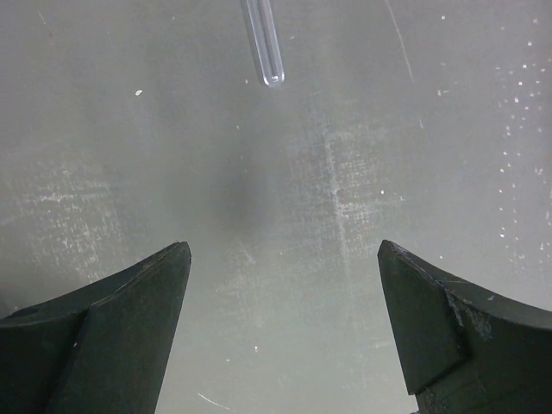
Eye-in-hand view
Need depth of the spot at (79, 269) from the camera. (Unit: centimeters) No need to be exact. Close to 21 cm.
Distance between the spot at (361, 254) and the spot at (423, 374) please
(Unit: centimeters) No need to be exact. Estimated: 14 cm.
Distance of the spot at (319, 180) from the lens, in centimeters? No need to be exact. 23 cm from the camera.
camera to the spot at (361, 254) distance pls
(Unit: centimeters) No need to be exact. 24 cm, roughly.
what is distance of the spot at (417, 154) to the camera
(Unit: centimeters) No need to be exact. Its depth is about 24 cm.
